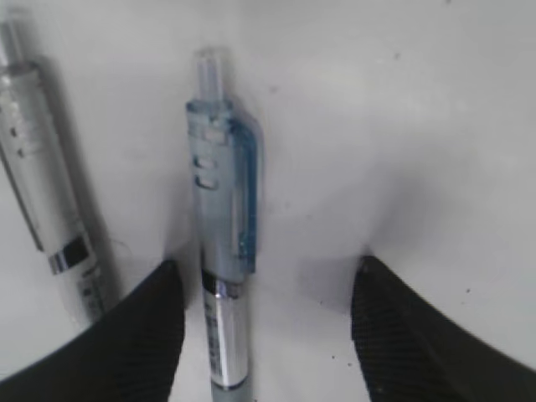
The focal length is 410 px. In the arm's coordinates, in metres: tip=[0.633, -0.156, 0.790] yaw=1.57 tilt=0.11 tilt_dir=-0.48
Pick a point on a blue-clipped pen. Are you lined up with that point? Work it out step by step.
Blue-clipped pen: pixel (222, 252)
Where the gripper would land: (265, 271)
Offset right in the image ~ -0.011 m
Offset up in the image ~ 0.015 m
Image right, in the arm's axes = (cos(yaw), sin(yaw)) = (cos(1.57), sin(1.57)) = (0.001, 1.000)
Image up, in the arm's axes = (-sin(yaw), cos(yaw)) = (-1.000, 0.001)
Move = offset right * image right + offset up * image up = -0.011 * (0.001, 1.000) + 0.015 * (-1.000, 0.001) = (-0.015, -0.011) m
Goal = tip + move = (0.633, -0.156) + (-0.015, -0.011) = (0.618, -0.167) m
Distance to move = sqrt((-0.015)**2 + (-0.011)**2) = 0.019 m
Lined up (within 0.02 m)? 0.019 < 0.02, so yes
